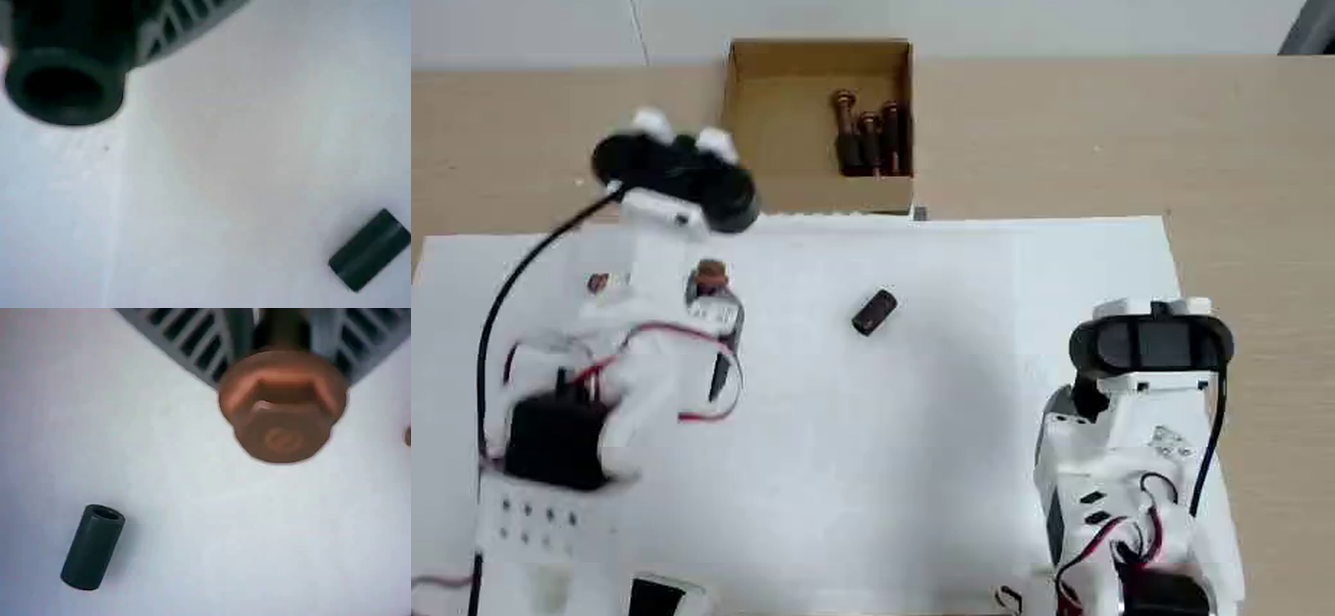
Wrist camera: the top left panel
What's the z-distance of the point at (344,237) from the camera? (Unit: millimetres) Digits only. 227
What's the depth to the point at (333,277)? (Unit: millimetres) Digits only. 217
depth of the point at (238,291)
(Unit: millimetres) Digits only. 216
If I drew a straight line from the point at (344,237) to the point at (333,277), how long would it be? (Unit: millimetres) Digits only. 31
